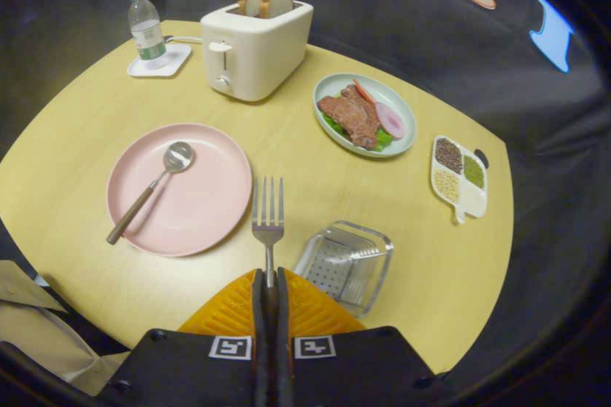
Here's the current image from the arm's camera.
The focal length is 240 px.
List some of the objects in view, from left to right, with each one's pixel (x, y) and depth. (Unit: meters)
- white divided spice tray: [175, 55], 0.465 m
- pink plate: [191, 210], 0.308 m
- white toaster: [246, 58], 0.303 m
- light green plate: [332, 84], 0.421 m
- cooked meat: [355, 119], 0.351 m
- onion slice: [391, 122], 0.383 m
- white divided spice tray: [458, 177], 0.343 m

